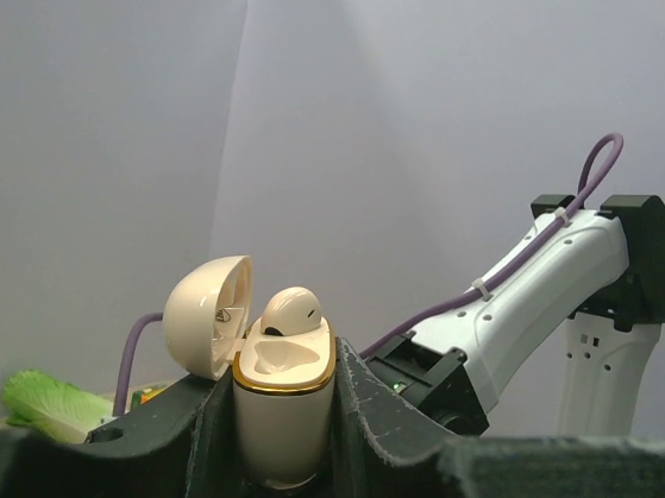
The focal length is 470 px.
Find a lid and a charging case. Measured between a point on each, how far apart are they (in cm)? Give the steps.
Lid: pixel (206, 313), depth: about 10.0 cm
Charging case: pixel (282, 378), depth: about 10.5 cm
Gap across the image: about 2.2 cm
Depth gap = 10.5 - 10.0 = 0.5 cm
Distance = sqrt(gap across the image^2 + depth gap^2) = sqrt(2.2^2 + 0.5^2) = 2.3 cm
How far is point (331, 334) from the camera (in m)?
0.13
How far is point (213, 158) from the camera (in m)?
1.01
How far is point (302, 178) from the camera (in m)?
0.94
